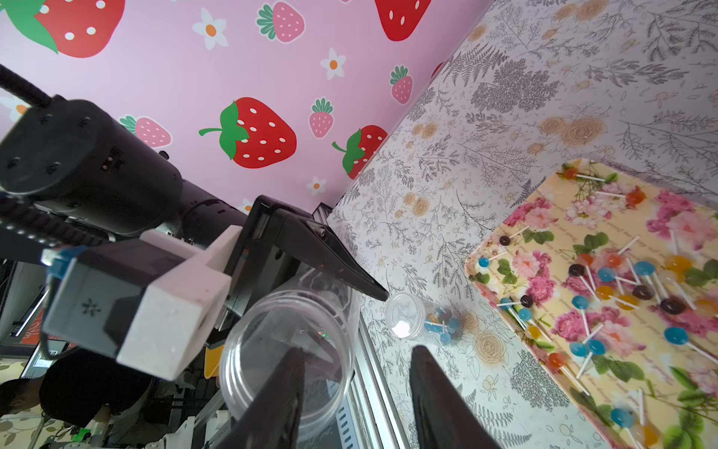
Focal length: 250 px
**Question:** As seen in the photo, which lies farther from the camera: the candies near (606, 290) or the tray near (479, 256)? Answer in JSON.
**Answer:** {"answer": "tray"}

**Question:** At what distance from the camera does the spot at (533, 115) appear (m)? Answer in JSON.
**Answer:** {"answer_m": 0.42}

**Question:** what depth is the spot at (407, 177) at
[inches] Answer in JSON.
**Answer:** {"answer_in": 23}

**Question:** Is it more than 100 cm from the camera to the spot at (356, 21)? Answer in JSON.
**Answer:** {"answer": false}

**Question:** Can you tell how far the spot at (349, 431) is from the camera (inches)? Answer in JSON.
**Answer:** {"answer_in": 18}

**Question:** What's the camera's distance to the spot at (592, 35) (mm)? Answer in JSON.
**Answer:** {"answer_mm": 396}

